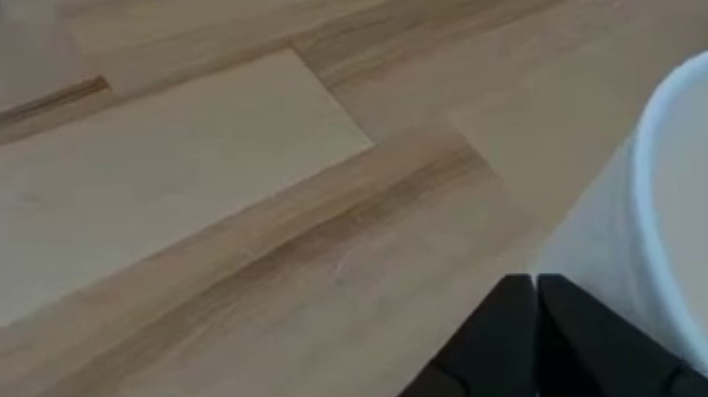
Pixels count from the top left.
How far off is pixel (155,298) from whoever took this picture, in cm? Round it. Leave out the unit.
17

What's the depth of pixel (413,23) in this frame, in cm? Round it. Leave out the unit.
24

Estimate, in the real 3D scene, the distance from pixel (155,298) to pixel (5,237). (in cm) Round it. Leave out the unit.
4

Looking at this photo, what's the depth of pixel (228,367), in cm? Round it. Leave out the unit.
17

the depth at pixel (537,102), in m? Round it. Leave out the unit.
0.23

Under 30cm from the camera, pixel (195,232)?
yes

